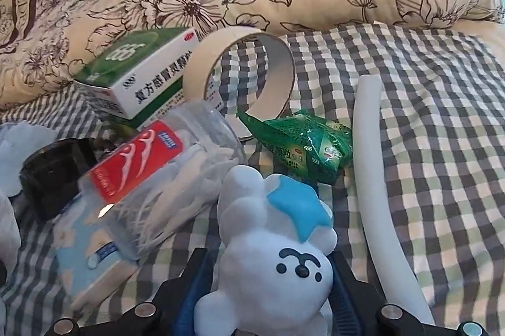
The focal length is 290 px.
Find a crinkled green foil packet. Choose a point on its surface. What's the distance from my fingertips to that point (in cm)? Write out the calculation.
Where the fingertips would meet: at (270, 261), depth ≈ 12.9 cm
Crinkled green foil packet: at (314, 145), depth ≈ 15.4 cm
Forward = object depth - fingertip depth = 15.4 - 12.9 = 2.5 cm
Right of the fingertips ≈ 2.4 cm
Down from the fingertips ≈ -5.6 cm
Straight-line distance = sqrt(forward^2 + right^2 + down^2) = sqrt(2.5^2 + 2.4^2 + (-5.6)^2) = 6.6 cm
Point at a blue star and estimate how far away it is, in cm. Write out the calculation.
Pixel: (293, 198)
Edge pixels: (279, 181), (315, 227)
Span in the image = sqrt((315 - 279)^2 + (227 - 181)^2) = 58 px
Physical span ≈ 2.2 cm
Distance = focal length * physical span / span in the image = 290 * 2.2 / 58 = 11.0 cm
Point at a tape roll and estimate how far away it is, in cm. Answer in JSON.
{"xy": [272, 100], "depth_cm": 22.8}
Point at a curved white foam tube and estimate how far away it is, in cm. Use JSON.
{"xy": [399, 281], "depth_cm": 12.8}
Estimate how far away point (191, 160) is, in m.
0.14
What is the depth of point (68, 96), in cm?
31.3
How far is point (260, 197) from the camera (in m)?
0.10
